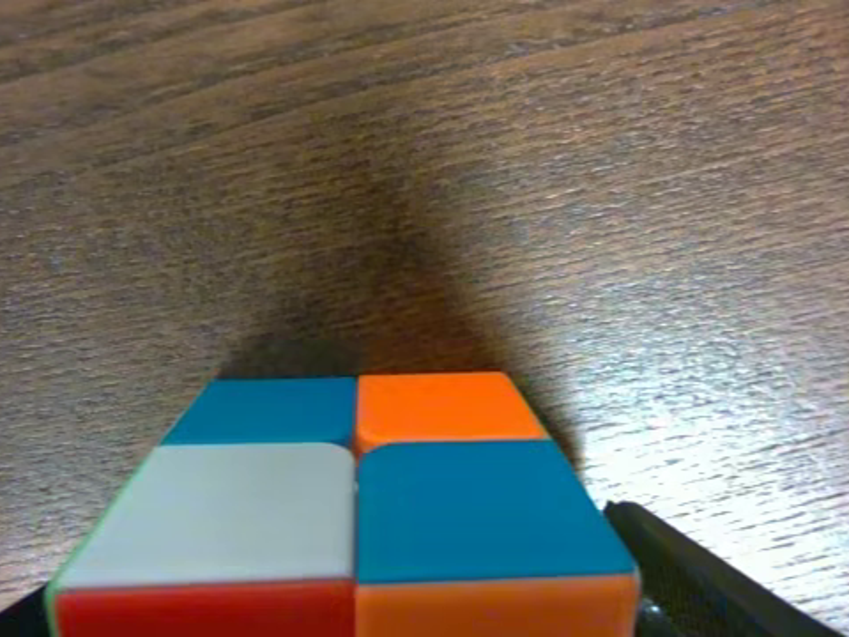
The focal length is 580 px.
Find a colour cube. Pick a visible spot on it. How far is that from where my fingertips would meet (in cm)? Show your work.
Where the fingertips would meet: pixel (409, 527), depth ≈ 9.5 cm
Colour cube: pixel (342, 506), depth ≈ 6.0 cm
Ahead = object depth - fingertip depth = 6.0 - 9.5 = -3.5 cm
Right of the fingertips ≈ -0.7 cm
Down from the fingertips ≈ -1.5 cm
Distance = sqrt(ahead^2 + right^2 + down^2) = sqrt((-3.5)^2 + (-0.7)^2 + (-1.5)^2) = 3.9 cm
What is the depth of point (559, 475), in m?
0.065
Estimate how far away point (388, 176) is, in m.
0.088
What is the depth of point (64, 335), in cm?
9.1
